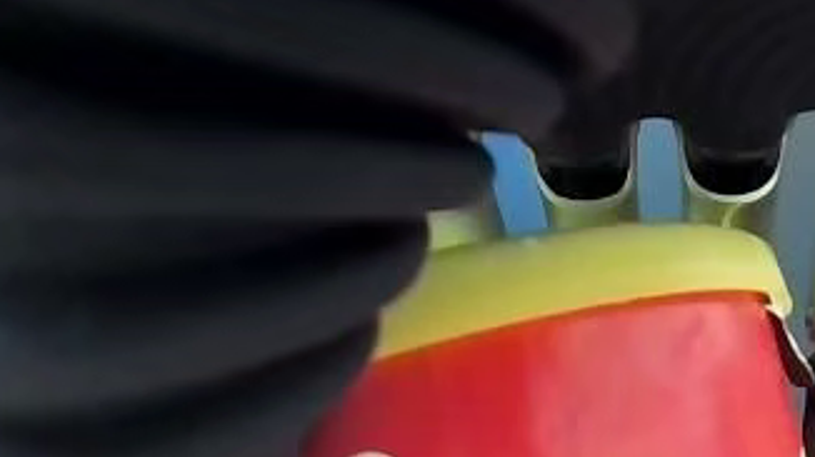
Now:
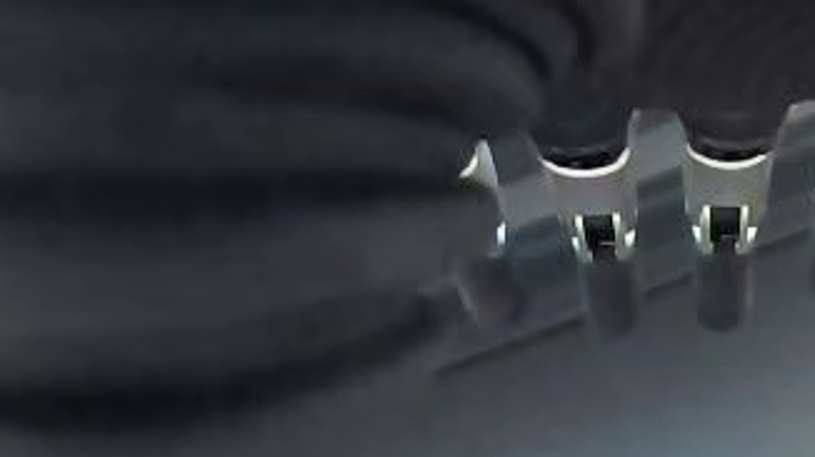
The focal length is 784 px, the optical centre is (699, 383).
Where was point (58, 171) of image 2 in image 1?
on the gripper
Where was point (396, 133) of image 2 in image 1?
on the gripper
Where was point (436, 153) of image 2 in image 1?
on the gripper
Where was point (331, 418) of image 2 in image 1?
on the gripper
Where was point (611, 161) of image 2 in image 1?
on the gripper
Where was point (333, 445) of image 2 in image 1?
on the gripper
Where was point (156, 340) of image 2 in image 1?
on the gripper
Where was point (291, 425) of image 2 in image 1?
on the gripper
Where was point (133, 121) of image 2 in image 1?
on the gripper
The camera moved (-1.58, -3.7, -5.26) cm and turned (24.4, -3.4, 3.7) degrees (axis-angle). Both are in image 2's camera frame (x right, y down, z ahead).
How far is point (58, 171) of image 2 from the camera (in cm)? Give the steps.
In image 1: it moves with the camera, so can't triangulate
Estimated depth ~ 4.5 cm
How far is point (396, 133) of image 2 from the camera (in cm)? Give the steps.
In image 1: it moves with the camera, so can't triangulate
Estimated depth ~ 5.8 cm
